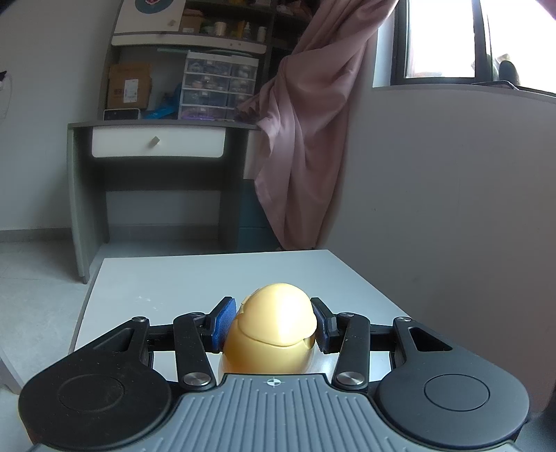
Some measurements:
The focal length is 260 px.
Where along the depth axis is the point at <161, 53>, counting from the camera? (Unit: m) 1.508
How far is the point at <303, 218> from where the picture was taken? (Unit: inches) 61.8
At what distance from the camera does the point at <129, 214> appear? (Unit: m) 2.021
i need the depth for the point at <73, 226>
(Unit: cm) 127.0
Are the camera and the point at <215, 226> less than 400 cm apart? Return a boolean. True
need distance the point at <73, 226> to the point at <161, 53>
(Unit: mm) 1505
